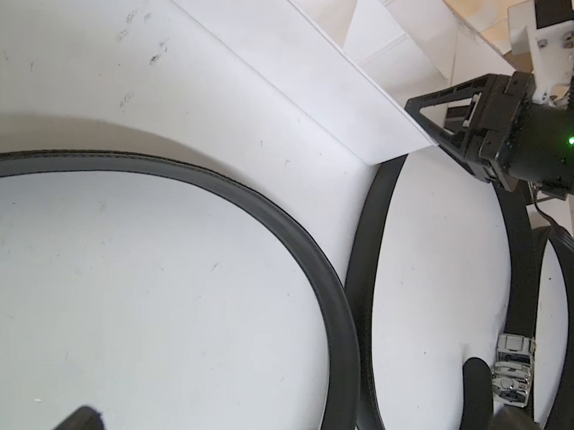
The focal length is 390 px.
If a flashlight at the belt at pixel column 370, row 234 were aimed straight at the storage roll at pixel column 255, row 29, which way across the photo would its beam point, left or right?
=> left
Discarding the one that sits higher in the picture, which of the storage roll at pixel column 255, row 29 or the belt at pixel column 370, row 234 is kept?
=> the belt
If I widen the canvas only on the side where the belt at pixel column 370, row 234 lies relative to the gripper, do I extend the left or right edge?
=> right
